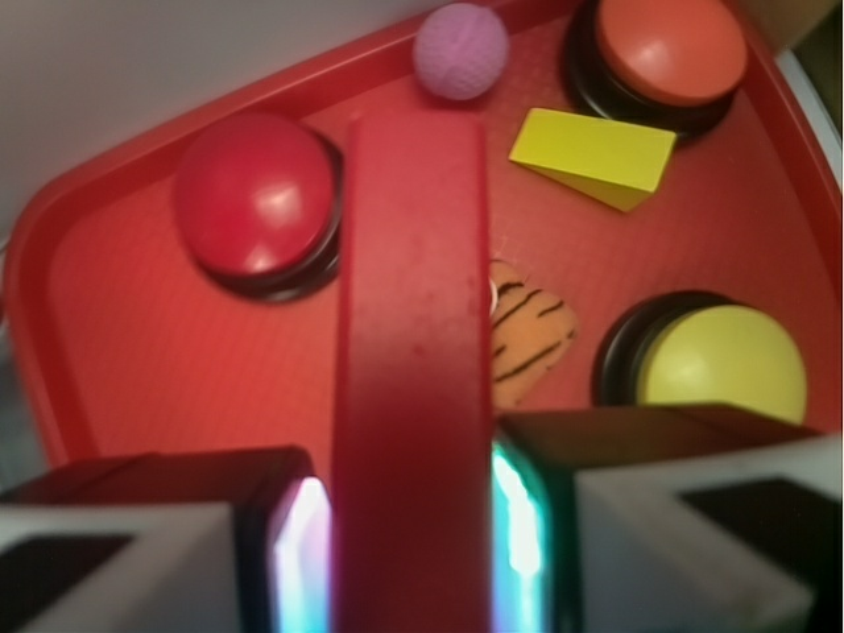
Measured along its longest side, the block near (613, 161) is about 6.5 centimeters.
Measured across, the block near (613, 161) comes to 3.1 centimeters.
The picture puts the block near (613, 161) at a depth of 18.1 centimeters.
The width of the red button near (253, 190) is 7.0 centimeters.
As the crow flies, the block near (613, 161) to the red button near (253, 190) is 15.2 centimeters.
